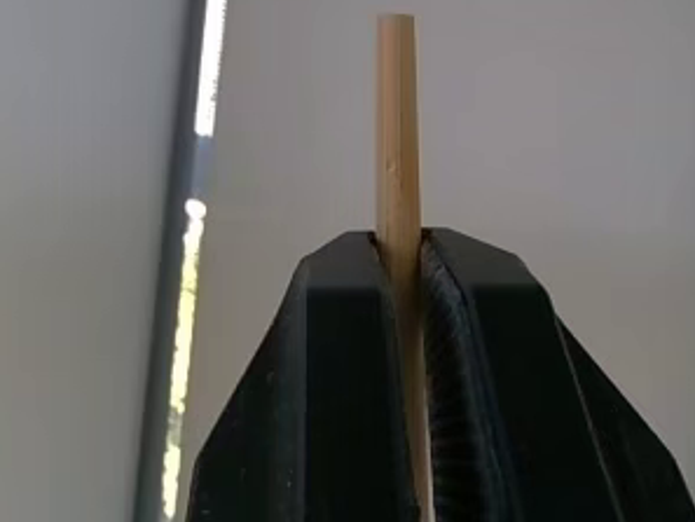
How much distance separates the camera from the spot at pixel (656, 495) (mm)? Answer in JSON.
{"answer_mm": 67}
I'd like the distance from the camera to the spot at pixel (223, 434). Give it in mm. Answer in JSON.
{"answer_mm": 71}
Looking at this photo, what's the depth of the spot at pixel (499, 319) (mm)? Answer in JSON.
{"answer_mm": 76}
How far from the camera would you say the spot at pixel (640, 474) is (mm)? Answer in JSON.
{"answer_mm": 68}
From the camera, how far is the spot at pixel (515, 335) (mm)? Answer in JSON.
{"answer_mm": 75}
